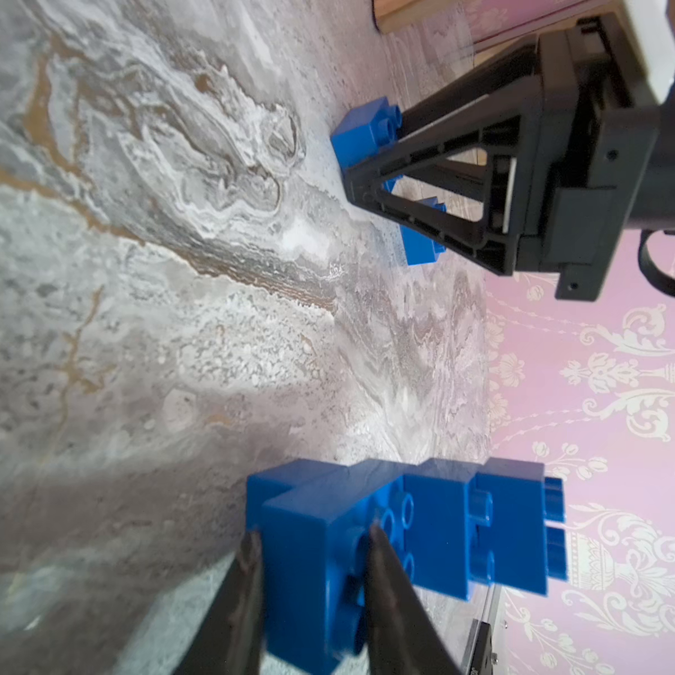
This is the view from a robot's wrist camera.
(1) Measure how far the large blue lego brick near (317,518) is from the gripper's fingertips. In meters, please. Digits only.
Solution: 0.015
